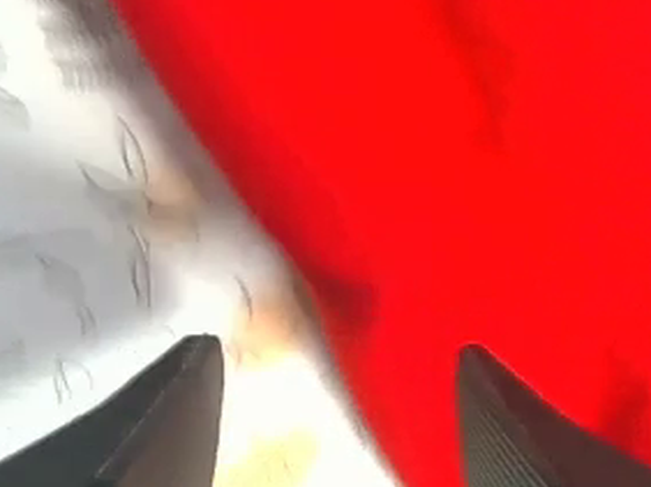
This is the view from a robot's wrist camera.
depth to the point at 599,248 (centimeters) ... 23
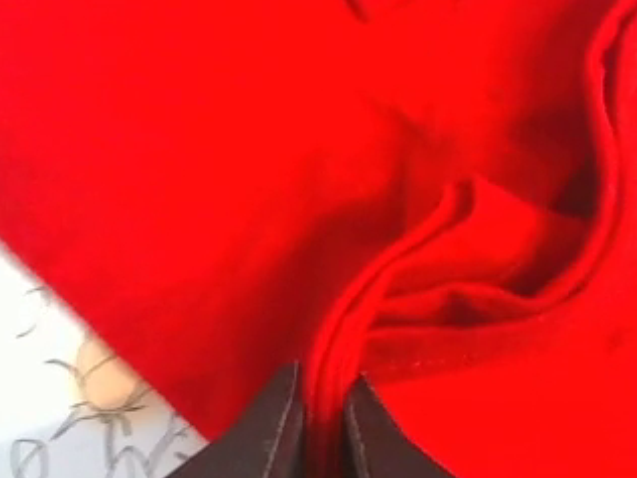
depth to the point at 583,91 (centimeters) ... 17
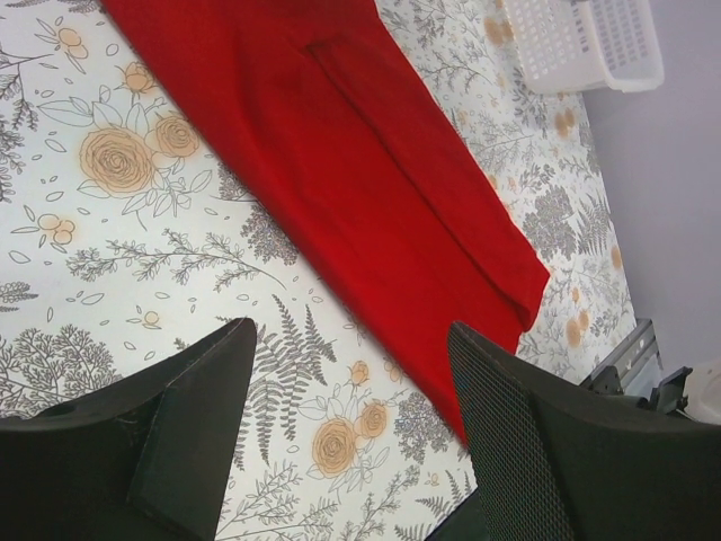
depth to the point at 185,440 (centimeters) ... 9
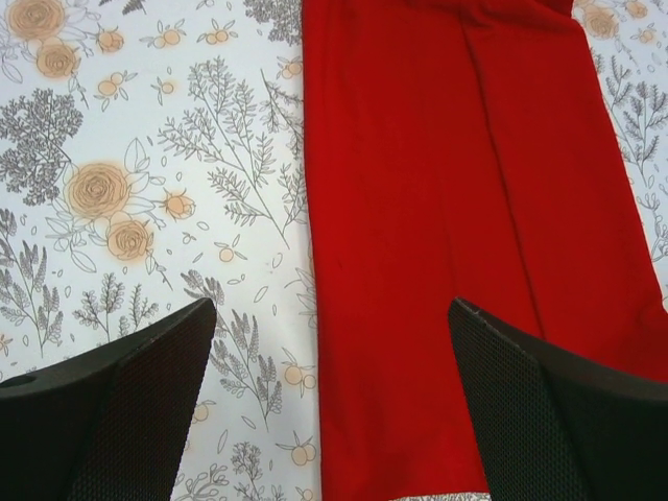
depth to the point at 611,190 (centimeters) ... 29
